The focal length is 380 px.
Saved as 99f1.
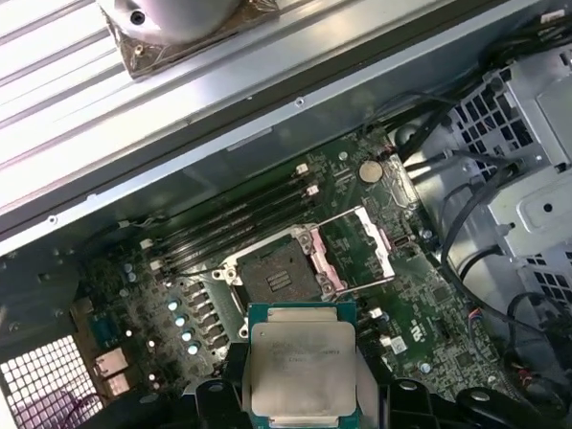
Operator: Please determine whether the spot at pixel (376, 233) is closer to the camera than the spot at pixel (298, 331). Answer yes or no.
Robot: No
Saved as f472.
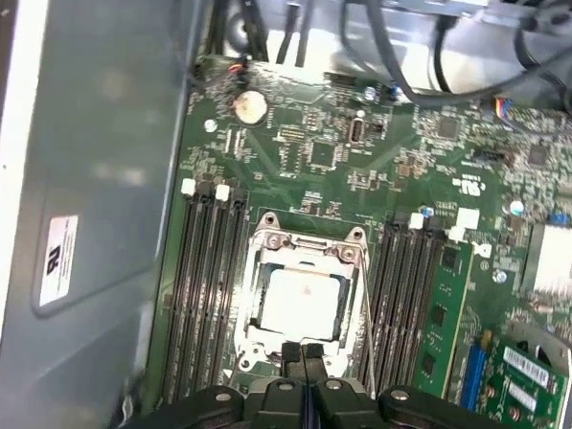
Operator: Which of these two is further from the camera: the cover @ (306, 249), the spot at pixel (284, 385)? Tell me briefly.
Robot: The cover @ (306, 249) is deeper.
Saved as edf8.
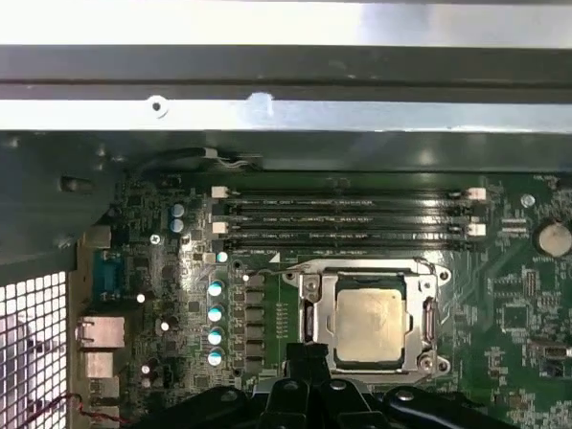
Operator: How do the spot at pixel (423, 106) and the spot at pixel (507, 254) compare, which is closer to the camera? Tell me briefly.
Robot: The spot at pixel (423, 106) is closer.
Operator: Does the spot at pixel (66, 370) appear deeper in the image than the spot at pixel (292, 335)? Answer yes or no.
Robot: No
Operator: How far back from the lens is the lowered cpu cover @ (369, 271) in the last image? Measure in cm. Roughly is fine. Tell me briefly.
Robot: The lowered cpu cover @ (369, 271) in the last image sits about 23 cm away.
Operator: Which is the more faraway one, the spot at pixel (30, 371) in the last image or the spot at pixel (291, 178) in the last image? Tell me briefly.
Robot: The spot at pixel (291, 178) in the last image is farther.
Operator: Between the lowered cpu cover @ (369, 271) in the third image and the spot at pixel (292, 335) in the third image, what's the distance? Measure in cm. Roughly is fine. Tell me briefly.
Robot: Somewhere around 6 cm.
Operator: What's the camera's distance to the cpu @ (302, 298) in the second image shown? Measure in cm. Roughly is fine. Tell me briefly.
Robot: It's 23 cm away.
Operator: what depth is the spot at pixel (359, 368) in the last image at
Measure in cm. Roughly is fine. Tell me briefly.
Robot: Estimated at 23 cm.
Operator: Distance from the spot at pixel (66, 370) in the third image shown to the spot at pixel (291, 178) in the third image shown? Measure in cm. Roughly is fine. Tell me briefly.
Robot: Looks like 16 cm.
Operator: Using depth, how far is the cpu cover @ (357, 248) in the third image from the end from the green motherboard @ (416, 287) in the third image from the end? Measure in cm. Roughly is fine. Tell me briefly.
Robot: The distance is about 6 cm.
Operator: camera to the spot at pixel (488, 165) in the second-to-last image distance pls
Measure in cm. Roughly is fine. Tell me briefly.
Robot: Somewhere near 24 cm.
